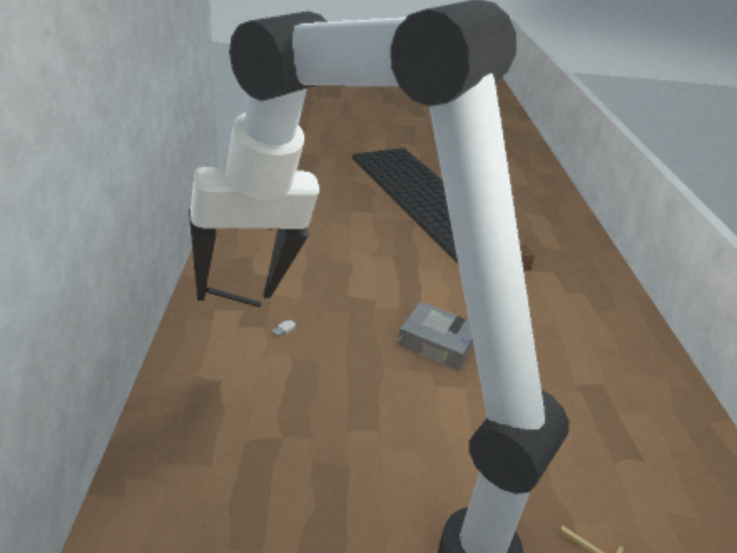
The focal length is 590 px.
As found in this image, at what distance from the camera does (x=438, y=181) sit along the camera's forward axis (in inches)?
46.90

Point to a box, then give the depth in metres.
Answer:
(437, 334), 0.791 metres

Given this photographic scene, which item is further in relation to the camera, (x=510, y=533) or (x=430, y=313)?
(x=430, y=313)

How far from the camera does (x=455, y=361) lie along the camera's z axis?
0.78 m

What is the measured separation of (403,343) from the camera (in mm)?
806

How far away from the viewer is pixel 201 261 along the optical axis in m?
0.58

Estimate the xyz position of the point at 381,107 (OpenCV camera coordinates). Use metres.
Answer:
(0.035, -0.454, 1.555)

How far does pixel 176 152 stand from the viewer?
1669mm

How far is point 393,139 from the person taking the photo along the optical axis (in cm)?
138.8

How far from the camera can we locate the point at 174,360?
2.469ft

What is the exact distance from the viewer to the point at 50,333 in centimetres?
100.2

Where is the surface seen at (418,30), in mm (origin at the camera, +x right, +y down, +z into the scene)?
(30, -146, 342)

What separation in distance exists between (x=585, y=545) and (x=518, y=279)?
338mm

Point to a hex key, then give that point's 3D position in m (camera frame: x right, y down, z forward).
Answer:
(595, 550), at (0.220, 0.263, 0.595)

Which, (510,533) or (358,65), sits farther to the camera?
(510,533)

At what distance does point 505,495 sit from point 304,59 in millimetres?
369

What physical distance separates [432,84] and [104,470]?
51.7 cm

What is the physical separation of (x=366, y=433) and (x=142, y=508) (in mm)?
244
